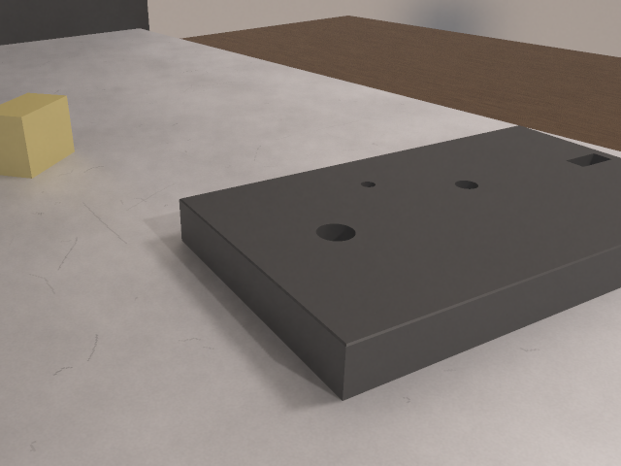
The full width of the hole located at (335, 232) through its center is 1.3 cm.
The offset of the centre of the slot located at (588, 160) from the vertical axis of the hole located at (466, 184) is 6.5 cm.
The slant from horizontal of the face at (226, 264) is 90 deg.
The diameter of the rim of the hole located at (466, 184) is 0.9 cm.
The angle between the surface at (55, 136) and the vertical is 0 deg.
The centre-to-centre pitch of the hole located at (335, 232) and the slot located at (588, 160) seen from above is 13.4 cm.
